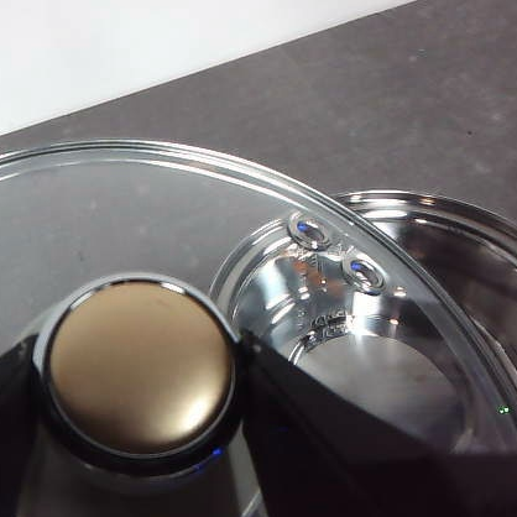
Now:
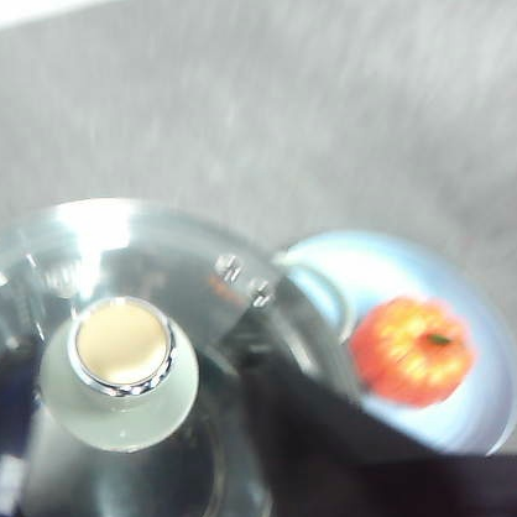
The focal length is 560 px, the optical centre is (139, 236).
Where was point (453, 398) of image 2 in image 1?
out of view
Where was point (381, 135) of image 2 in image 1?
out of view
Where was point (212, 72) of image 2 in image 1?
[477, 76]
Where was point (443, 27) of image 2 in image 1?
out of view
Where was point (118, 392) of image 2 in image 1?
moved
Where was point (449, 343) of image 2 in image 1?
out of view
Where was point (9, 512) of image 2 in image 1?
on the gripper
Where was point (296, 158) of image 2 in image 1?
out of view
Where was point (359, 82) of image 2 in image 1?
out of view
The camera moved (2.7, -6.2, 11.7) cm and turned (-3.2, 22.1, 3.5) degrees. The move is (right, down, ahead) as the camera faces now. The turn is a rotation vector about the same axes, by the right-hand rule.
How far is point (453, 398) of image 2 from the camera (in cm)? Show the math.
Match in image 1: out of view, so can't triangulate
Depth by eye ≈ 43.4 cm
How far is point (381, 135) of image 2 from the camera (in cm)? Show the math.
Match in image 1: out of view, so can't triangulate
Depth by eye ≈ 63.6 cm
